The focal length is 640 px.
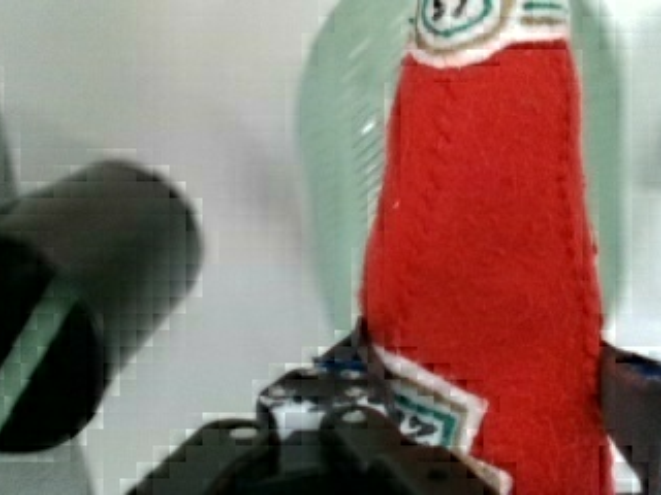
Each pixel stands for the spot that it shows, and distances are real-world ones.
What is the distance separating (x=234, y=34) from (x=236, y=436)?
29.4 cm

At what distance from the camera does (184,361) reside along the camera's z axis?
380 mm

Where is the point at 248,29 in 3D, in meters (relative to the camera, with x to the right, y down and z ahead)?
(-0.045, -0.120, 0.352)

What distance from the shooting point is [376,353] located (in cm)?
14.3

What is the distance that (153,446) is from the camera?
373 mm

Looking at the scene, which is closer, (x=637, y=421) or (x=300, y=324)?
(x=637, y=421)

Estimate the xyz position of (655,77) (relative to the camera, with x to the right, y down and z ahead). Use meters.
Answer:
(0.175, -0.092, 0.338)

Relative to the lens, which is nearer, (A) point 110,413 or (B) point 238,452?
(B) point 238,452

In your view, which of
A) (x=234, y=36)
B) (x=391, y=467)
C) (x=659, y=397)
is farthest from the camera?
(x=234, y=36)

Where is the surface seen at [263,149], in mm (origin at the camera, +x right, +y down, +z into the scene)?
(-39, -57, 369)

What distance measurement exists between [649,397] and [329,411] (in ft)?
0.22

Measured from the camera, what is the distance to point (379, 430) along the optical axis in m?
0.11

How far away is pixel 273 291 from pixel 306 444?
27.4cm

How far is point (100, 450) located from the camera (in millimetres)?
374

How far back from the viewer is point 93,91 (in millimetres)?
370

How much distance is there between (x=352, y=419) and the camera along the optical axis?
10.9 cm

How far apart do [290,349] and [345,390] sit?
0.26 metres

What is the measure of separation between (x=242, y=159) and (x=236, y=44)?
6.4 cm

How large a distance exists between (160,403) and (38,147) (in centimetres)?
16.4

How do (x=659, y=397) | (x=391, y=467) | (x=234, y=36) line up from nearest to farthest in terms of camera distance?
(x=391, y=467) < (x=659, y=397) < (x=234, y=36)

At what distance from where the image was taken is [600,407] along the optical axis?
5.93 inches

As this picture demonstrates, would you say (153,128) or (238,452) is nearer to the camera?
(238,452)

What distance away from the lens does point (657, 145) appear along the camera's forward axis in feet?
1.14
